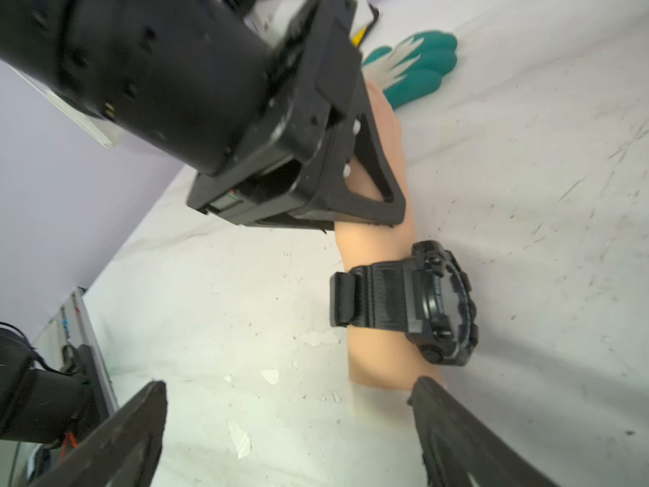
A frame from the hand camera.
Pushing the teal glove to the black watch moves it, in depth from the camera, closer
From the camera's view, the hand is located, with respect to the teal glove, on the left.
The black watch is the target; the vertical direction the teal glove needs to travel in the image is down.
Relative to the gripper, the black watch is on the right.
